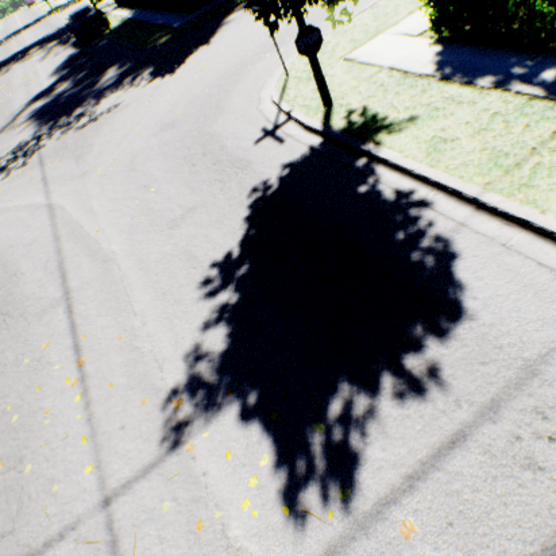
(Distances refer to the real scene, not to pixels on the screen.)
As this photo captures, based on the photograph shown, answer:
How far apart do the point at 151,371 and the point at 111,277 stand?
8.40 ft

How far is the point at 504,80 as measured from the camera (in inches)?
262

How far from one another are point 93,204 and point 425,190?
737 centimetres

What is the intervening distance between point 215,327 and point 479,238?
3.45 metres

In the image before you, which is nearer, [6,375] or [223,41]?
[6,375]

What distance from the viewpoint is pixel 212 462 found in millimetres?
4465

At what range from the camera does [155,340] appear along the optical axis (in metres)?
5.99

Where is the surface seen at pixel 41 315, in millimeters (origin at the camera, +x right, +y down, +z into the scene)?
(-4059, 611, 7603)

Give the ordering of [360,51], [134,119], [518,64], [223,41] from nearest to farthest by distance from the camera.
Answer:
[518,64], [360,51], [134,119], [223,41]

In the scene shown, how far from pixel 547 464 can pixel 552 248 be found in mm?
2272

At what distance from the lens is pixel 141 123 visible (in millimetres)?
12340

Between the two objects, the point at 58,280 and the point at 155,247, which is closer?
the point at 155,247

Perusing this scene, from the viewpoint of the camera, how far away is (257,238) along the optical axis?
6.64m

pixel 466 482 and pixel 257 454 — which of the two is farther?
pixel 257 454

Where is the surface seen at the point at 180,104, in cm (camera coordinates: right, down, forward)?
(-278, -498, 1216)

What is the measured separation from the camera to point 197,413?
4923mm

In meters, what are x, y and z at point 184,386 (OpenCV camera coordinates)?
(-1.11, 1.27, 5.25)

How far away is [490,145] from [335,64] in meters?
5.22

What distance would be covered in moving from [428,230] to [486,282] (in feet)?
3.60

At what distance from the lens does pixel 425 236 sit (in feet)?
17.4

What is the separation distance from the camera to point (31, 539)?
15.5 ft

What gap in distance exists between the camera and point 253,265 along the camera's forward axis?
6247 mm

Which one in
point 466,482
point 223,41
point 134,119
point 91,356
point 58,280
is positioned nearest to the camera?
point 466,482
